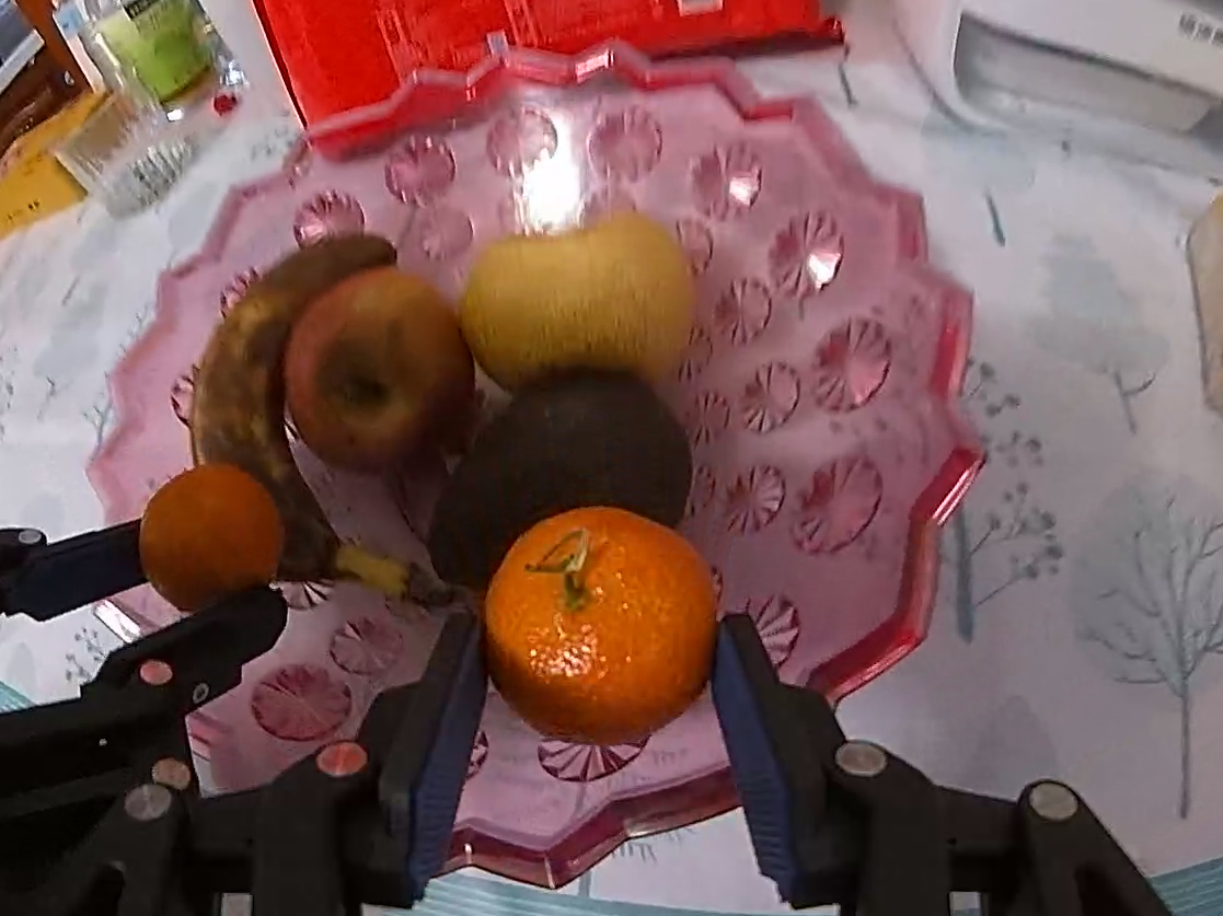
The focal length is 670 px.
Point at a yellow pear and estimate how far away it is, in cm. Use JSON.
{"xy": [592, 298], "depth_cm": 18.0}
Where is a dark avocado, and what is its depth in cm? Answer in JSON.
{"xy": [580, 437], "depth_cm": 17.1}
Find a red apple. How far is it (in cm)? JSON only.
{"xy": [379, 368], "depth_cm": 18.9}
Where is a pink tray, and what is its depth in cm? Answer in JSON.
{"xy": [835, 451], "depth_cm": 17.4}
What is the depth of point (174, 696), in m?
0.103
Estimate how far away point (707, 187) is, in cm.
22.4
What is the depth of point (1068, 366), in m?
0.213
